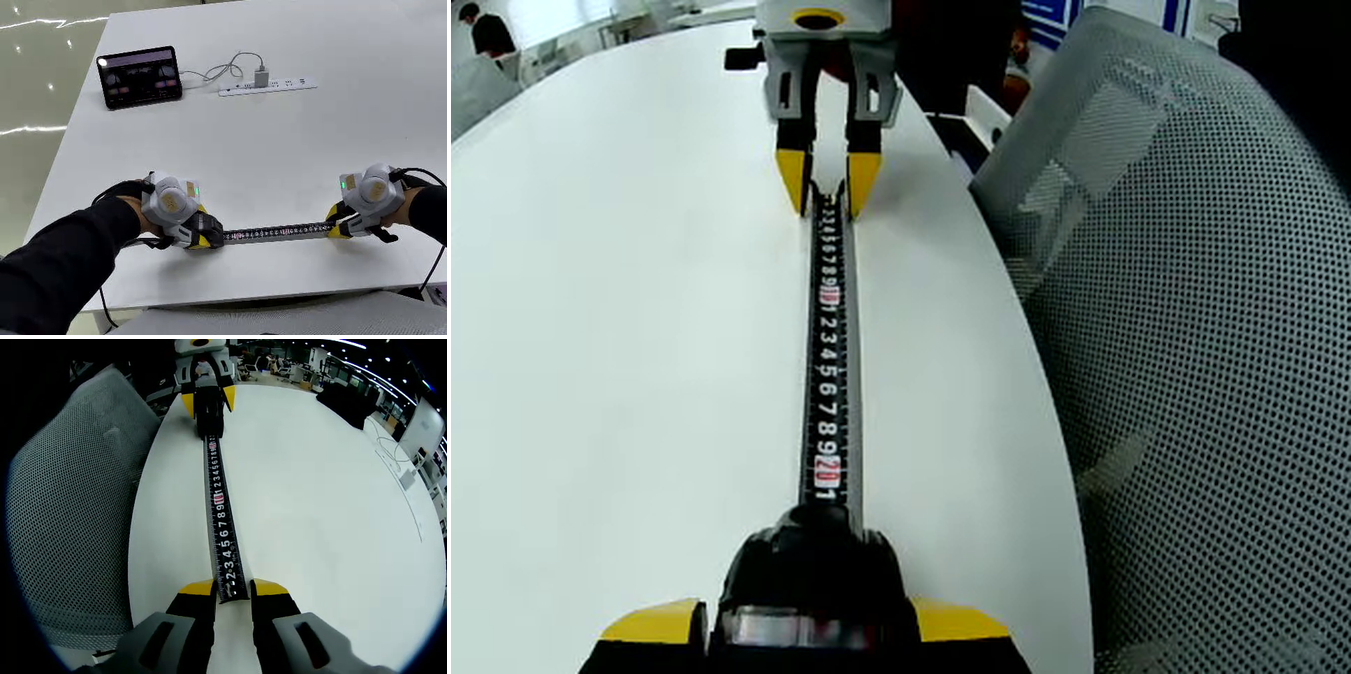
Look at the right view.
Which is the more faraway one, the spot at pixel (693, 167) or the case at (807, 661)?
the spot at pixel (693, 167)
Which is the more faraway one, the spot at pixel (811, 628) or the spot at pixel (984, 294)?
the spot at pixel (984, 294)
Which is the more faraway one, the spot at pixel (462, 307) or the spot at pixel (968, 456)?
the spot at pixel (462, 307)
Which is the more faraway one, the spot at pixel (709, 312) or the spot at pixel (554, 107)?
the spot at pixel (554, 107)
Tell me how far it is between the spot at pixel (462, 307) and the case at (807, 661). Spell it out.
three hundred eighty-eight millimetres
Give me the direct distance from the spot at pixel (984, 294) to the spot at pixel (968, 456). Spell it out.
one hundred five millimetres
